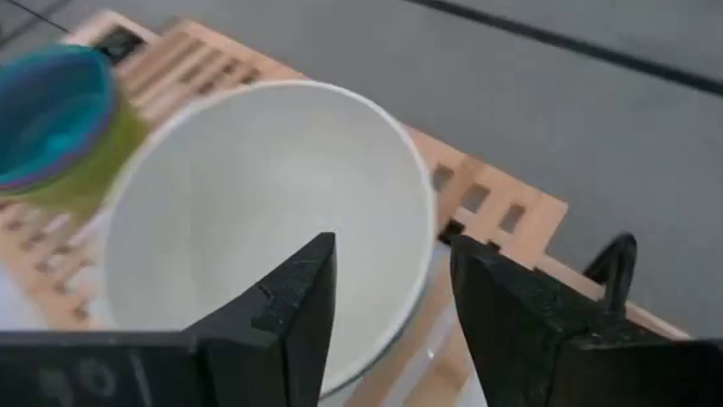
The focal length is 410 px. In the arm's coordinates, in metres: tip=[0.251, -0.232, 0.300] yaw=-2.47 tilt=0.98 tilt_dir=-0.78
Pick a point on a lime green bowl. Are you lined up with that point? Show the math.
Lime green bowl: pixel (100, 166)
Spot straight below the gripper: (417, 357)
Gap right in the image ~ -0.203 m
Gap up in the image ~ 0.119 m
Image right, in the arm's axes = (cos(yaw), sin(yaw)) = (cos(-2.47), sin(-2.47)) = (-0.783, -0.622)
Image up, in the arm's axes = (-sin(yaw), cos(yaw)) = (0.622, -0.783)
Move = gap right * image right + gap up * image up = -0.203 * (-0.783, -0.622) + 0.119 * (0.622, -0.783) = (0.233, 0.033) m
New position = tip + move = (0.251, -0.232) + (0.233, 0.033) = (0.484, -0.199) m
Length of the move = sqrt(0.233**2 + 0.033**2) = 0.235 m
Lined up (within 0.02 m)? 0.235 >= 0.02, so no
